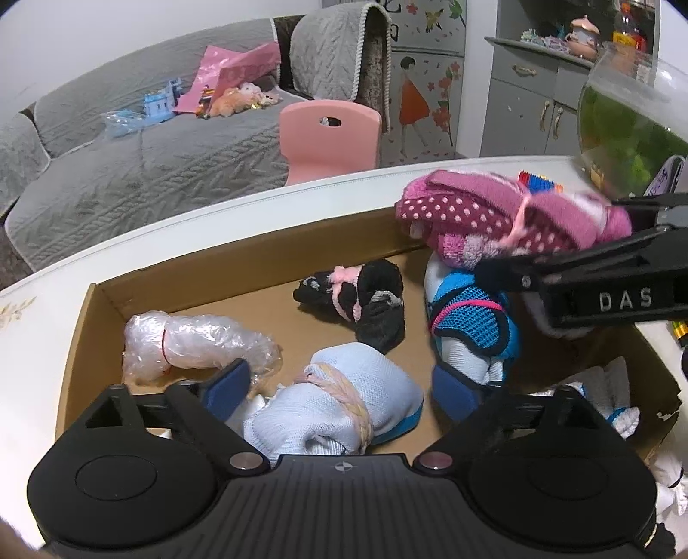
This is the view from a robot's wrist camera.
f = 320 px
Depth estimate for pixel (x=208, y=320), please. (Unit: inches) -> The estimated depth of pixel (x=208, y=320) from the camera is 6.4 in.
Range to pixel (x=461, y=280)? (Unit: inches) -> Pixel (x=461, y=280) has a depth from the camera of 6.7 in.
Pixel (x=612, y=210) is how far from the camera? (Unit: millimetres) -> Looking through the camera, pixel (x=612, y=210) is about 114 mm away.
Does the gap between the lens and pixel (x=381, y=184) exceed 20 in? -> nope
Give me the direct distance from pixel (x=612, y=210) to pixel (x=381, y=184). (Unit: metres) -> Pixel (x=612, y=210) and pixel (x=381, y=184) are 0.267 m apart.
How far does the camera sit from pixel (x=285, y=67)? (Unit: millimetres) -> The estimated depth of pixel (x=285, y=67) from the camera is 1119 mm.
